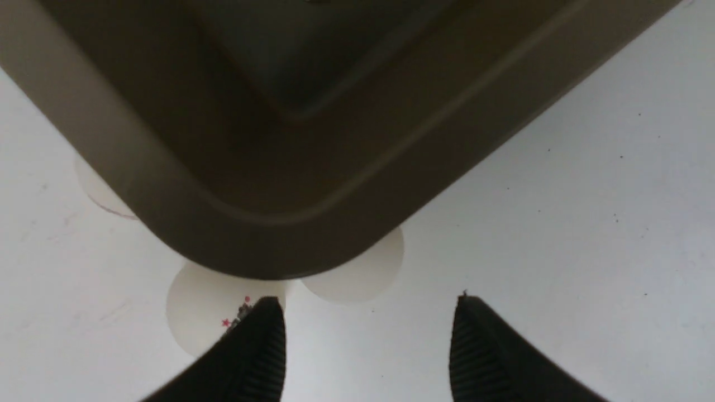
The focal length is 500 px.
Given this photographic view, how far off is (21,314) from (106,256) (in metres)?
0.04

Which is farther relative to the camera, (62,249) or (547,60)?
(62,249)

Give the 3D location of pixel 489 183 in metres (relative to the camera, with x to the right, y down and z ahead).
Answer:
(0.050, -0.009, 0.196)

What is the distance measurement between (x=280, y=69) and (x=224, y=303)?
0.09 m

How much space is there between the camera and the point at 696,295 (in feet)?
0.68

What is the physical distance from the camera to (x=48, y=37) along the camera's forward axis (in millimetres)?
92

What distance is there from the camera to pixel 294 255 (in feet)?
0.34

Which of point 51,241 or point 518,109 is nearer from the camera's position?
point 518,109

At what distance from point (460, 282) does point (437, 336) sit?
24 millimetres

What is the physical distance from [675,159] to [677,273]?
4.6cm

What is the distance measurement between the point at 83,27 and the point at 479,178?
140 mm

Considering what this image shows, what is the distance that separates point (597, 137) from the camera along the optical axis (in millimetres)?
197

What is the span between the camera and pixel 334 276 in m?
0.19

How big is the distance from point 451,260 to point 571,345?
0.06m

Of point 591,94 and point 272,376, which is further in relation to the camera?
point 591,94

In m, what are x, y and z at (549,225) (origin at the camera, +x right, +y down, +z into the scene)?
(0.075, 0.007, 0.199)

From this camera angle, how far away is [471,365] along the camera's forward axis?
0.10 metres

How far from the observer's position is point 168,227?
99 mm

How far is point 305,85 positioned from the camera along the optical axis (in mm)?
185

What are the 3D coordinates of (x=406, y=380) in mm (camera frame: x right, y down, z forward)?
(19, 69, 202)

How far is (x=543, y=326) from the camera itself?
0.667 feet
